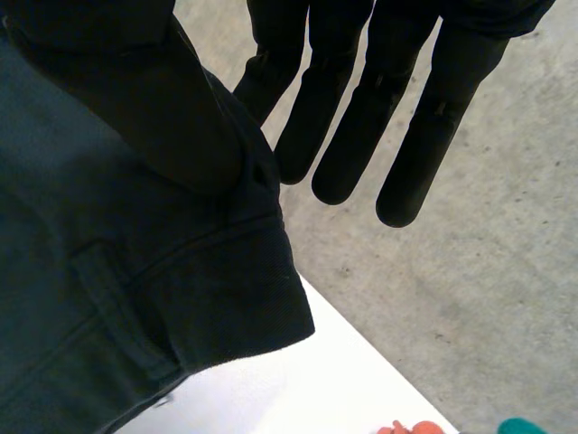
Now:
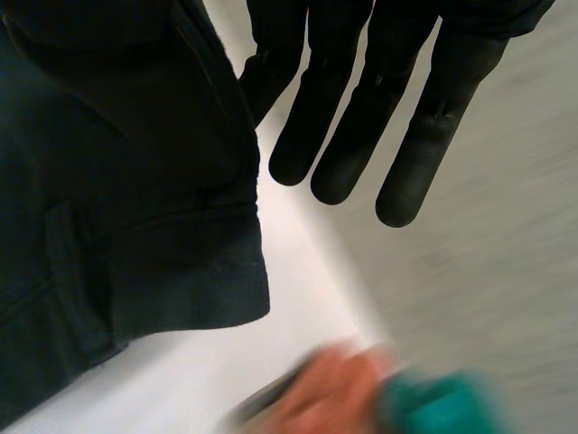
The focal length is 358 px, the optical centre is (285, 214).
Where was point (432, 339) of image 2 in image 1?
[494, 382]
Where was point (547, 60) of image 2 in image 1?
[482, 108]
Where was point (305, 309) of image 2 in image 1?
[359, 389]
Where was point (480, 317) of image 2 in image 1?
[530, 345]
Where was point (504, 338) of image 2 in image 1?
[563, 359]
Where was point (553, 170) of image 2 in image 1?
[529, 191]
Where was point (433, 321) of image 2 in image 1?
[487, 363]
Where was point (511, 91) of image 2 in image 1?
[465, 140]
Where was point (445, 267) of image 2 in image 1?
[475, 306]
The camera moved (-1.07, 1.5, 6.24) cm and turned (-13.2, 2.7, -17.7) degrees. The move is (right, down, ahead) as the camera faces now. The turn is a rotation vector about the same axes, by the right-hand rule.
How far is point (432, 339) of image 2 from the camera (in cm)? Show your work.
Match in image 1: (494, 382)
Lens distortion: small
Corrected for the turn = (494, 382) rotated by (13.2, -2.7, 17.7) degrees = (413, 334)
Parallax in x = 413 - 432 = -19 px
Pixels from centre = 413 - 285 = 128 px
Depth = (focal length * move right - pixels from centre * move ahead) / parallax = (358 * (-1.07) - 128 * 6.24) / (-19) = (-383.06 - 798.72) / (-19) = -1181.78 / (-19) = 62.2 cm
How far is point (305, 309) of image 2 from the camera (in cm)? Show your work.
Match in image 1: (359, 389)
Lens distortion: small
Corrected for the turn = (359, 389) rotated by (13.2, -2.7, 17.7) degrees = (297, 306)
Parallax in x = 297 - 305 = -8 px, too small to triangulate
Estimated depth: about 53.9 cm
